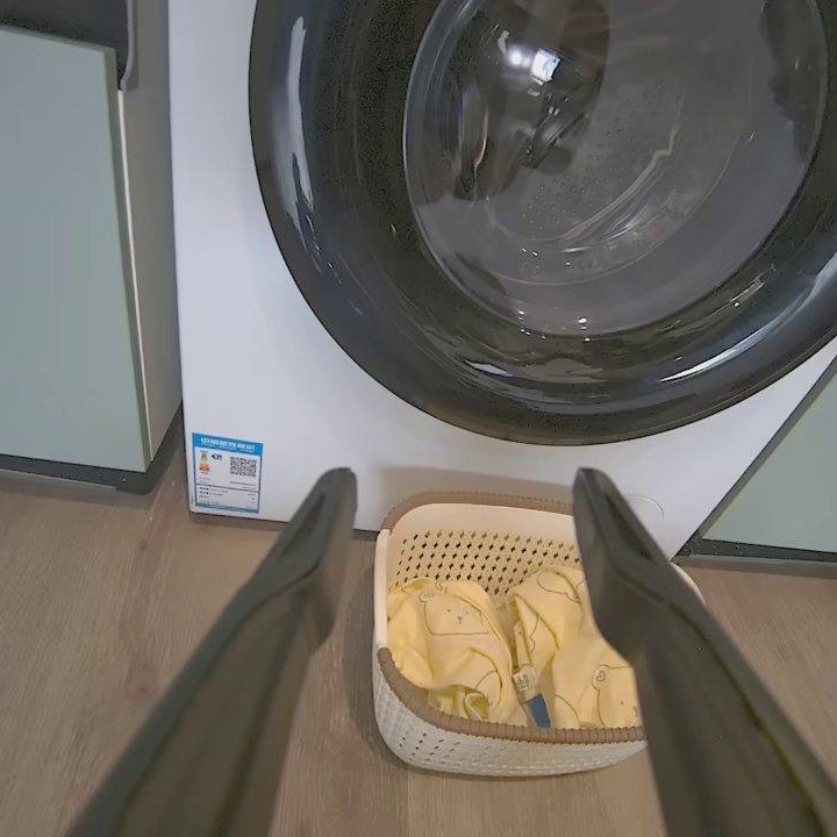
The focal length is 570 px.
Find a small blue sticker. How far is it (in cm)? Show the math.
Pixel: (224, 457)
Edge pixels: (192, 470), (261, 476)
Apparent size = √((261 - 192)² + (476 - 470)²) = 69 px
Actual size ≈ 7.0 cm
Depth = focal length · actual size / apparent size = 570 · 7.0 / 69 = 57.8 cm
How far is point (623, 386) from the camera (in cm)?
50.4
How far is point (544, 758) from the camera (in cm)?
45.4
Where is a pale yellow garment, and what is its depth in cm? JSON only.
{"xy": [448, 643], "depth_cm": 51.7}
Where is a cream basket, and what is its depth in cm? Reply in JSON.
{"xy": [484, 538], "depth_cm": 60.4}
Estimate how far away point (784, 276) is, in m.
0.45
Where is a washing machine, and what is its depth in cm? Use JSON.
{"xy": [556, 213], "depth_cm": 45.4}
